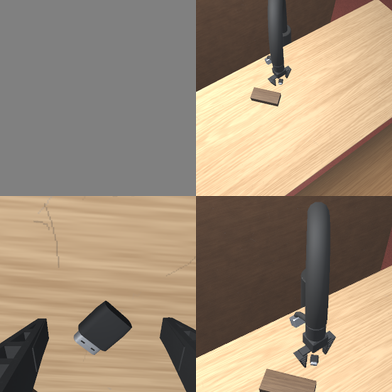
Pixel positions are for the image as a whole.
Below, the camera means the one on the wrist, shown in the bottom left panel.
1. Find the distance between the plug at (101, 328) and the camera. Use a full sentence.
Relative to the camera, the plug at (101, 328) sits at a depth of 10.2 centimeters.
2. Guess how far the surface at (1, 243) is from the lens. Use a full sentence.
In this image, the depth of the surface at (1, 243) is roughly 9.5 centimeters.
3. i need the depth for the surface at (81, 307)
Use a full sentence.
The estimated depth of the surface at (81, 307) from the camera is 10.9 centimeters.
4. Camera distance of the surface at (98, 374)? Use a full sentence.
The depth of the surface at (98, 374) is 12.7 centimeters.
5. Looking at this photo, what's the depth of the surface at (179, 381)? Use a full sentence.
The surface at (179, 381) has a depth from the camera of 13.1 centimeters.
